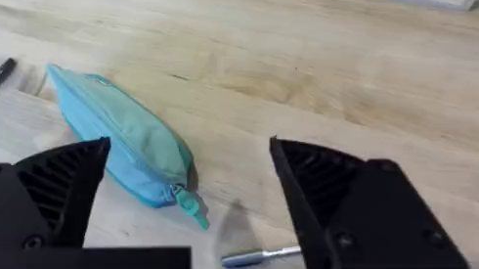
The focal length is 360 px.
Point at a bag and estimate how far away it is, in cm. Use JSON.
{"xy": [126, 141], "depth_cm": 36.9}
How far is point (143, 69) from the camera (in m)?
0.509
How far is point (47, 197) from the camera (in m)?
0.133
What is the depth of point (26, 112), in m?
0.543
